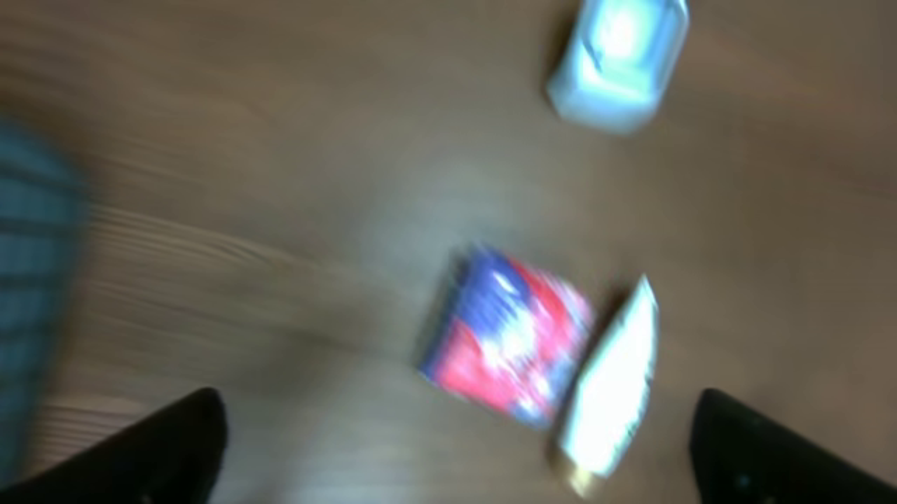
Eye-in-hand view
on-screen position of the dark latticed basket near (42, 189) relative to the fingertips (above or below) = above
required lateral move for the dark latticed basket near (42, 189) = left
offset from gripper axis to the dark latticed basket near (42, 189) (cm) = left: 30.2 and down: 3.2
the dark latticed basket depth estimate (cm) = 33.3
